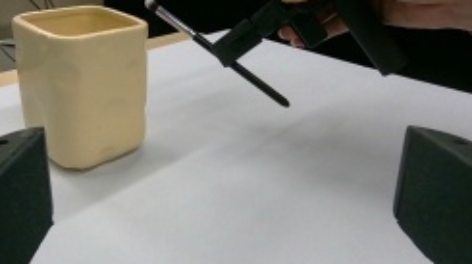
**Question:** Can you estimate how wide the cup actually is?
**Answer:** Approx. 9.7 cm

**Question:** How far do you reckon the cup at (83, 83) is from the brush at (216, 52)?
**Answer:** Approx. 12.3 cm

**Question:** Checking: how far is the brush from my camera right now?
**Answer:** Approx. 35.9 cm

